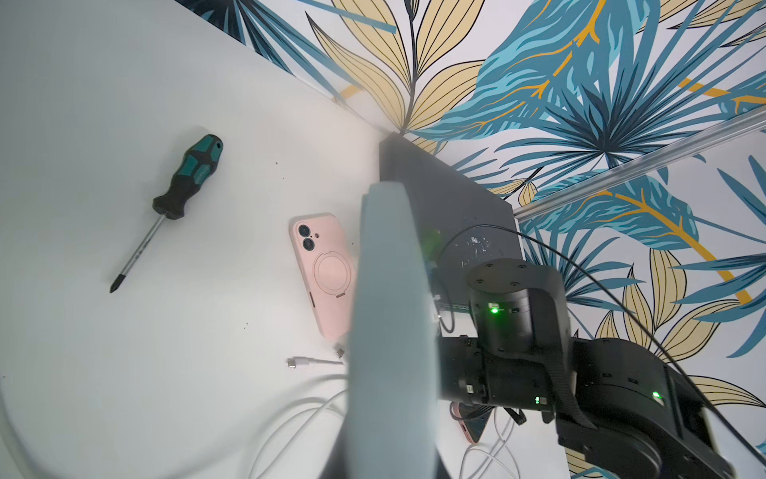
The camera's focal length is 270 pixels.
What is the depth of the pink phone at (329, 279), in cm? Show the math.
Actual size ≈ 15.3 cm
Opposite edges: (311, 216), (346, 333)
Apparent size = sqrt((346 - 311)^2 + (333 - 216)^2) = 122 px
Depth = focal length * actual size / apparent size = 270 * 15.3 / 122 = 33.9 cm
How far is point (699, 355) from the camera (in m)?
0.543
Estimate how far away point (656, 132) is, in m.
0.604
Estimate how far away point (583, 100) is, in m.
0.524
